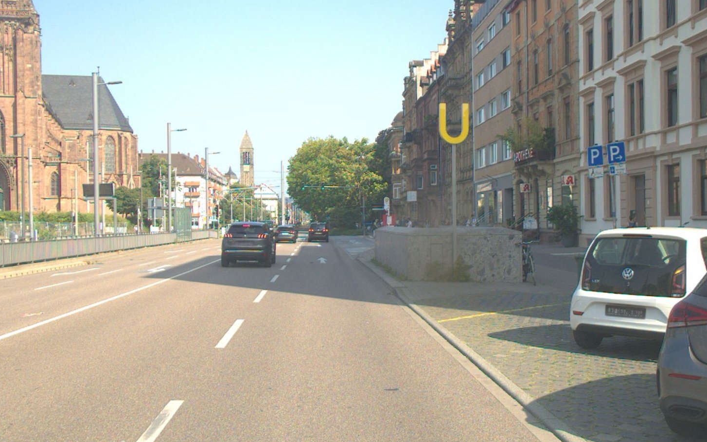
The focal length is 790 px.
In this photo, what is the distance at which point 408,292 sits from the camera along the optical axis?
679 inches

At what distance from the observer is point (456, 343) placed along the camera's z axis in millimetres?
10177

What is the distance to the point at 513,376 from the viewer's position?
7.86 metres

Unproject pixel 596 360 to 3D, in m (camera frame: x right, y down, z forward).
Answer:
(2.71, 1.49, 8.77)

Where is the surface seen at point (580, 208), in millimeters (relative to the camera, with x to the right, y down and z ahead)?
(11642, -614, 40333)

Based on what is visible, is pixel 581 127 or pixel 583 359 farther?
pixel 581 127

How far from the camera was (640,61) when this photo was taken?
31.8m

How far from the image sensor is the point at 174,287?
19.2 meters

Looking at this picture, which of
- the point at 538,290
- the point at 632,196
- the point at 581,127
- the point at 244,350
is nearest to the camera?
the point at 244,350

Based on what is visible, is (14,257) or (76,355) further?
(14,257)

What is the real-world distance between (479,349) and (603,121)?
1185 inches

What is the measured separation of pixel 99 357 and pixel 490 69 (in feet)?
183

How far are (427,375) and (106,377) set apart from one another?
10.6 feet

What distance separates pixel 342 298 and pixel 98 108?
27.3 m

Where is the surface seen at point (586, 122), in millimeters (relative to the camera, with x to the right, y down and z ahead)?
(11670, -4727, 39465)

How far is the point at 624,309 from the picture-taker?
29.4ft

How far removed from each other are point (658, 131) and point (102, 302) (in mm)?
23765

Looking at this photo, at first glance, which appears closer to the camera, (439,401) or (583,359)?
(439,401)

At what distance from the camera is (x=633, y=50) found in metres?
33.1

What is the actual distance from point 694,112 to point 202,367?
81.1 ft

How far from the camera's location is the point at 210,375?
26.1 ft

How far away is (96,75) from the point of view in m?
39.8

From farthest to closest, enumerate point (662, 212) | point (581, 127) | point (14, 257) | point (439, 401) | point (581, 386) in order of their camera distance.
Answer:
point (581, 127) > point (662, 212) > point (14, 257) > point (581, 386) > point (439, 401)
